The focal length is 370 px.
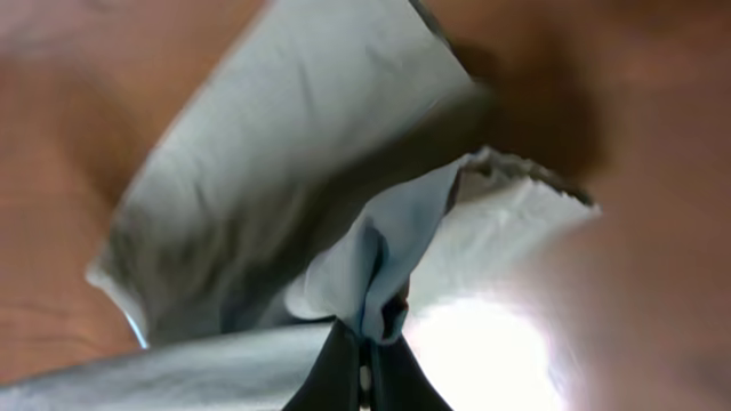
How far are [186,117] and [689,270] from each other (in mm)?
481

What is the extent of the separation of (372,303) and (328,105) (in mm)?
283

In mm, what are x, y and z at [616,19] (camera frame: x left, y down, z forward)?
(-168, -121, 242)

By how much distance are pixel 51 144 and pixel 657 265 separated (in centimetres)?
76.8

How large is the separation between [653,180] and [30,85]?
81.3 cm

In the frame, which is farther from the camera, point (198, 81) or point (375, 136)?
point (198, 81)

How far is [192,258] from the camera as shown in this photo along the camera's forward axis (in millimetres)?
450

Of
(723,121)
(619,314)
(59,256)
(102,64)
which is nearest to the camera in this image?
(723,121)

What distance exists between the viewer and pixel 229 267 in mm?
425

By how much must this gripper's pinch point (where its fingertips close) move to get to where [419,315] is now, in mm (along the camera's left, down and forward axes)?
(-51, 64, 234)

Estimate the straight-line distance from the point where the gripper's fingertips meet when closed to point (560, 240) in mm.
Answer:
230

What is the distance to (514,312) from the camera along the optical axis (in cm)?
29.2

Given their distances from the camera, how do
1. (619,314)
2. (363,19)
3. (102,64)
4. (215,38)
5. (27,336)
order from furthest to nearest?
(27,336)
(102,64)
(215,38)
(363,19)
(619,314)

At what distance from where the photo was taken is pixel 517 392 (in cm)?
29.8

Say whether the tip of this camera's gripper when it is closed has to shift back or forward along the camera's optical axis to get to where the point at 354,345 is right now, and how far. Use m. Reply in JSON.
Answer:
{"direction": "back", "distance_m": 0.022}

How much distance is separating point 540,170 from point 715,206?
10.3 centimetres

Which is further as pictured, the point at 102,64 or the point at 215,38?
the point at 102,64

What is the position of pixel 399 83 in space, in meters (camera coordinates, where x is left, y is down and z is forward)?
(-0.031, -0.101, 0.313)

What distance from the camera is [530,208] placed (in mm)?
268

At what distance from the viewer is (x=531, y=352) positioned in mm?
290

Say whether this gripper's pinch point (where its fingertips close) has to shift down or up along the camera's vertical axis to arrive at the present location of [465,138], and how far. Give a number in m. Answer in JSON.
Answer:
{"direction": "up", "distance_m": 0.087}

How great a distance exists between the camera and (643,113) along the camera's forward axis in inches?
9.49

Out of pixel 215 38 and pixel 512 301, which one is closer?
pixel 512 301

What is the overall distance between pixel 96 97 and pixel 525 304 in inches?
23.09

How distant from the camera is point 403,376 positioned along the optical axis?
0.061m

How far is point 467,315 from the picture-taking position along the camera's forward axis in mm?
309

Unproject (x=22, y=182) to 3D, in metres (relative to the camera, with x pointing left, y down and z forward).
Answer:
(0.580, -0.037, 0.626)
